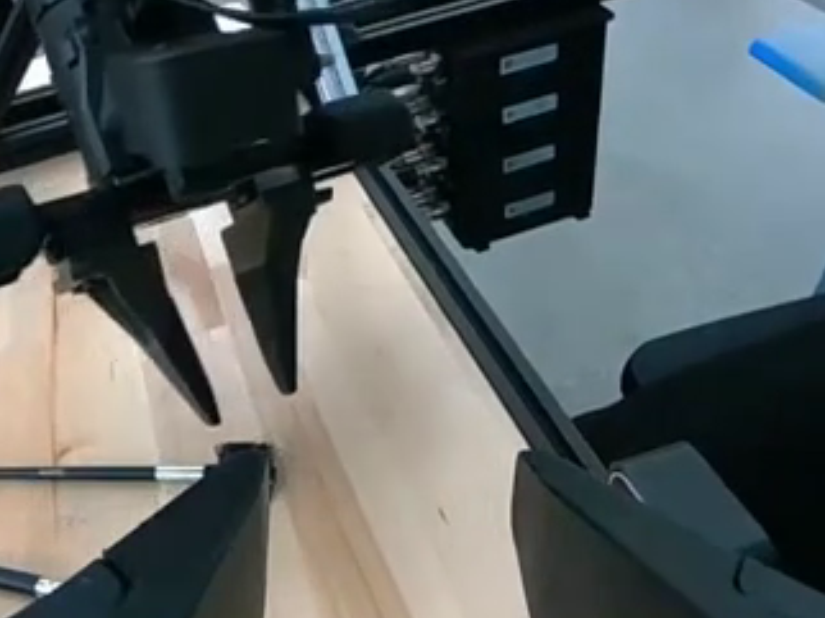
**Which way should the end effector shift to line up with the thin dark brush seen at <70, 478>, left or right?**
left

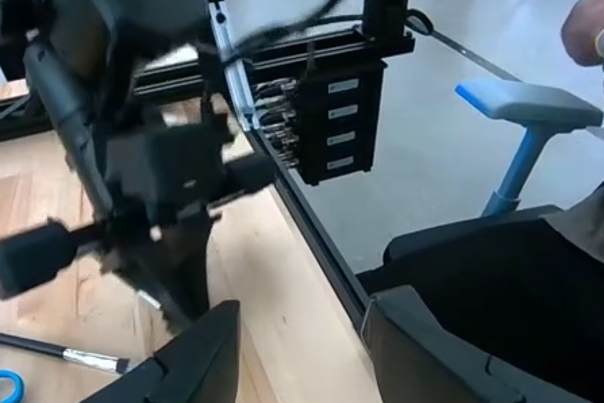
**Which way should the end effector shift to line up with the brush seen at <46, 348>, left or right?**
left

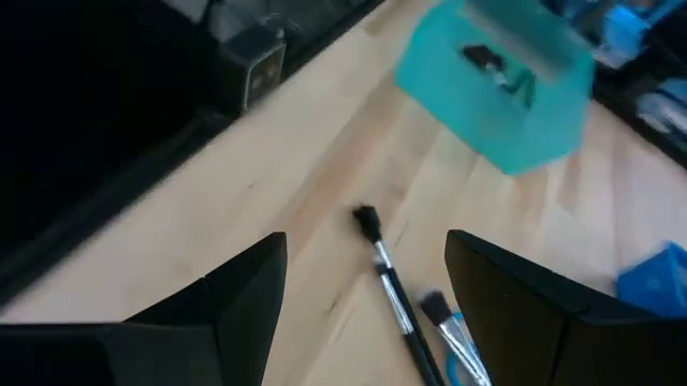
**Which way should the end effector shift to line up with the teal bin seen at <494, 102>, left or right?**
right

